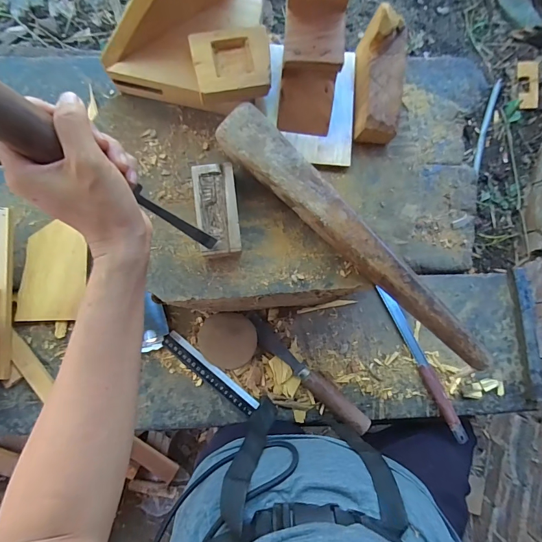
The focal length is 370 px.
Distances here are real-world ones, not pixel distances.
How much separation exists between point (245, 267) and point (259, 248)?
2.9 cm

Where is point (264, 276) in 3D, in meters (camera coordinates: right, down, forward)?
(-0.008, 0.007, 0.447)

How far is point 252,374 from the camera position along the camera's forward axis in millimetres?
601

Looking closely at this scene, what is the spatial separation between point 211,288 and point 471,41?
59.75 inches

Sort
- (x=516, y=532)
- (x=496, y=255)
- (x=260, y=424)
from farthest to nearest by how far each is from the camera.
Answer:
(x=496, y=255), (x=516, y=532), (x=260, y=424)

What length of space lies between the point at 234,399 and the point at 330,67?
492mm

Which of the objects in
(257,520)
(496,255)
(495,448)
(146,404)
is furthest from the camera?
(496,255)

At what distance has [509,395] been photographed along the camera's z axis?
24.67 inches

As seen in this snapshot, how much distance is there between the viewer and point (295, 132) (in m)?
0.451

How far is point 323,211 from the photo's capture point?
40.8 centimetres

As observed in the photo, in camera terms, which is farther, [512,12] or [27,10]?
[512,12]

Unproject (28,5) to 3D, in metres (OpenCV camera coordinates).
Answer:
(-0.791, -0.865, 1.190)

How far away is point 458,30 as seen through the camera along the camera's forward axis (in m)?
1.363

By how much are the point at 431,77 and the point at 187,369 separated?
28.05 inches

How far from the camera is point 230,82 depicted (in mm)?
388

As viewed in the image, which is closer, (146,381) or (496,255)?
(146,381)

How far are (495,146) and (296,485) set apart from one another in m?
1.450

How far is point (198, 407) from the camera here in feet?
1.963

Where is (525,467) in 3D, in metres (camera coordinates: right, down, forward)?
(0.733, 0.565, 1.052)

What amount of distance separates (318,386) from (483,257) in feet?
3.263

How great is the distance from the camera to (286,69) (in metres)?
0.405

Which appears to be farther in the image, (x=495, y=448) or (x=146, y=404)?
(x=495, y=448)

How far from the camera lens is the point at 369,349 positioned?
2.055 ft
